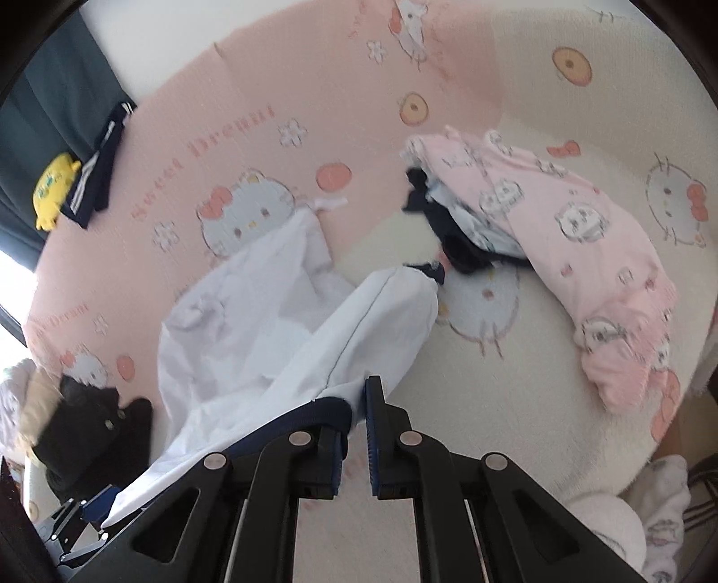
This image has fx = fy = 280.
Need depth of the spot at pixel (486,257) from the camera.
23.5 centimeters
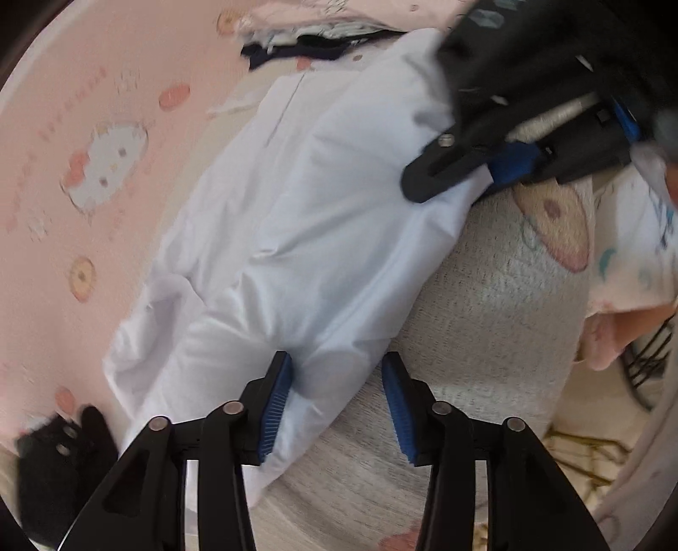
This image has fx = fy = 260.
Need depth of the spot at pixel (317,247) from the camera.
13.0 centimeters
